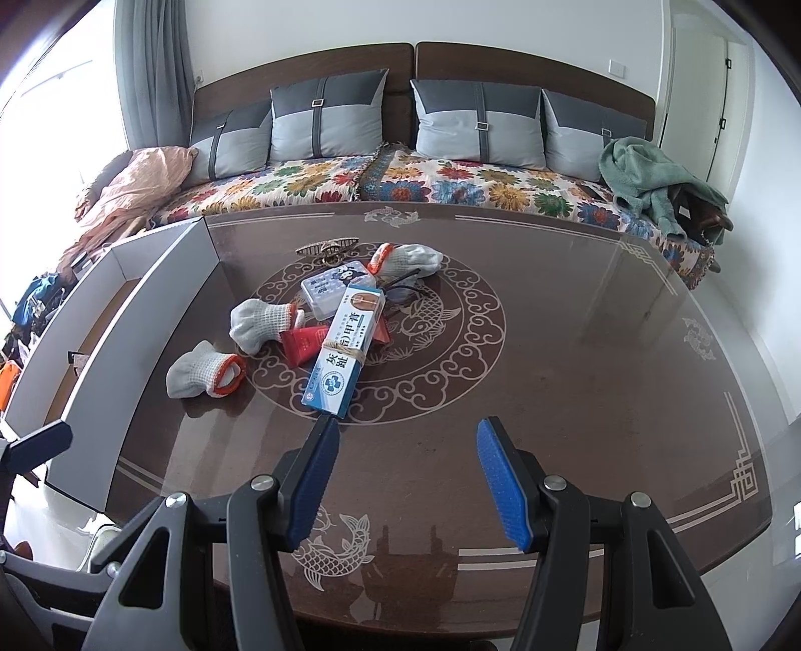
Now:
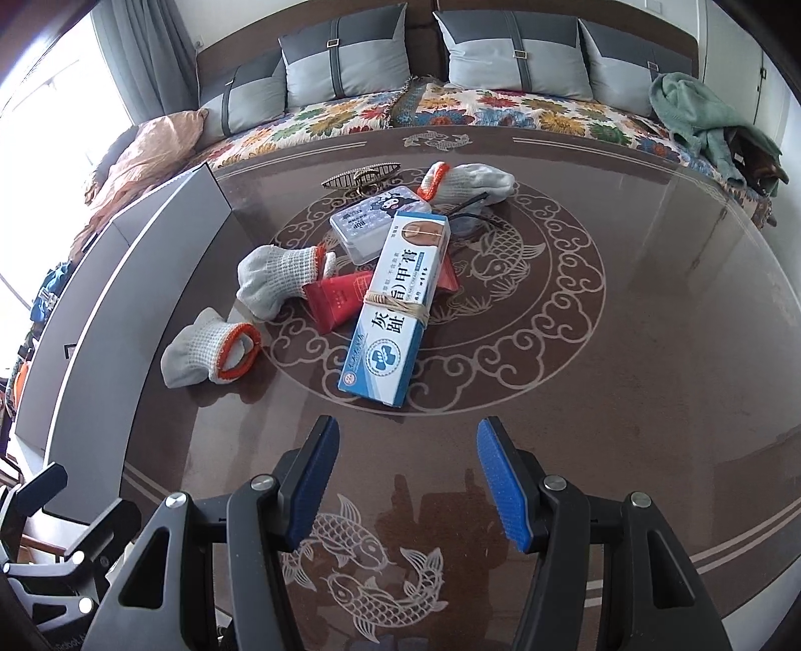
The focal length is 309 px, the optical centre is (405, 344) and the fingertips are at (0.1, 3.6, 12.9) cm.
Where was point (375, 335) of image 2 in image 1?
[328, 369]
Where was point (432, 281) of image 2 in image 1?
[368, 334]
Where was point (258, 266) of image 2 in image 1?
[247, 314]
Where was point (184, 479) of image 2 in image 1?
[175, 470]
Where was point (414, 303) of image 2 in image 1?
[355, 348]
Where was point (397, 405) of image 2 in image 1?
[341, 417]
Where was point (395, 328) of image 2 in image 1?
[341, 365]
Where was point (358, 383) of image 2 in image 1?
[315, 399]
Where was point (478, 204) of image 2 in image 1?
[412, 277]
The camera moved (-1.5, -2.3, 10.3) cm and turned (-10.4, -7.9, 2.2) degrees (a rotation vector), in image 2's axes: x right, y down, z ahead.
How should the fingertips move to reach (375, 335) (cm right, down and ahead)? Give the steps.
In image 1: (328, 369)
Lens distortion: small
Without the rotation = (328, 369) rotated by (10.4, 7.9, -2.2) degrees = (372, 315)
Shift in y = 315 - 335 = -20 px
Pixels from centre = 315 - 344 = -29 px
Depth = (focal length * move down - pixels from centre * move ahead) / shift = (309 * (-2.3) - (-29) * 10.3) / (-20) = (-710.7 - (-298.7)) / (-20) = -412 / (-20) = 20.6 cm
Right of the camera = (x - centre x) * depth / focal length = (375 - 405) * 20.6 / 309 = -2.0 cm
Down from the camera = (y - centre y) * depth / focal length = (335 - 344) * 20.6 / 309 = -0.6 cm
Offset = (right, down, depth) - fingertips = (-2.0, -0.6, 20.6) - (0.1, 3.6, 12.9) = (-2.1, -4.2, 7.7) cm
Would the fingertips close on that exact spot? no
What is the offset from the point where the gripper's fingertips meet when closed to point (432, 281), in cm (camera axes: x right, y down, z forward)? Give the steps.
In image 1: (368, 334)
Lens distortion: small
Without the rotation = (368, 334) rotated by (10.4, 7.9, -2.2) degrees = (409, 278)
Shift in x = 409 - 432 = -23 px
Pixels from centre = 409 - 405 = 4 px
Depth = (focal length * move right - pixels from centre * move ahead) / shift = (309 * (-1.5) - 4 * 10.3) / (-23) = (-463.5 - 41.2) / (-23) = -504.7 / (-23) = 21.9 cm
Right of the camera = (x - centre x) * depth / focal length = (432 - 405) * 21.9 / 309 = 1.9 cm
Down from the camera = (y - centre y) * depth / focal length = (281 - 344) * 21.9 / 309 = -4.5 cm
Offset = (right, down, depth) - fingertips = (1.9, -4.5, 21.9) - (0.1, 3.6, 12.9) = (1.8, -8.1, 9.0) cm
Would the fingertips close on that exact spot? no
